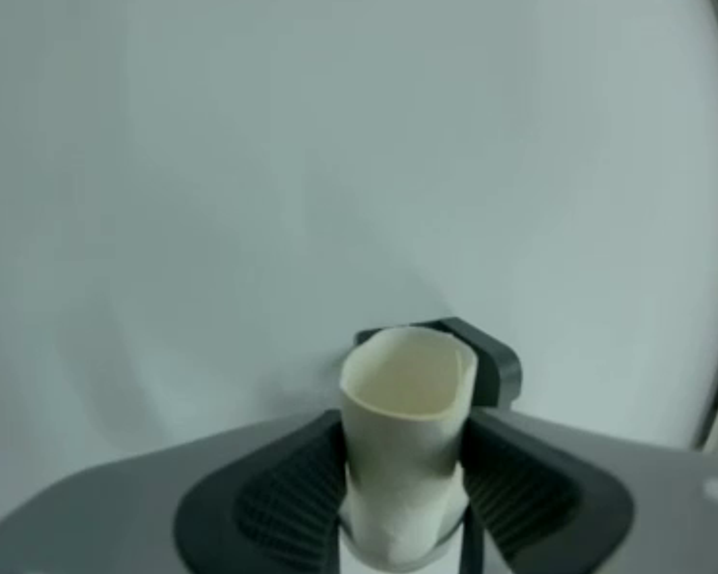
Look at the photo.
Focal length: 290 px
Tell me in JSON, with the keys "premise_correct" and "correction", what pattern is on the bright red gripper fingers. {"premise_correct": false, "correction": "The gripper fingers are black or dark grey, not bright red, and they have a ridged pattern."}
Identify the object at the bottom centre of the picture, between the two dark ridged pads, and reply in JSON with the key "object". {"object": "pale hollow tube"}
I'm trying to figure out if the surface at [558, 147] or the tube @ [406, 437] is closer to the camera. Which? Closer: the tube @ [406, 437]
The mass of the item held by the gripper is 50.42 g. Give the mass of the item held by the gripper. 50.42 g
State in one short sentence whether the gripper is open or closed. The gripper is partly open, with its fingers held apart around an object.
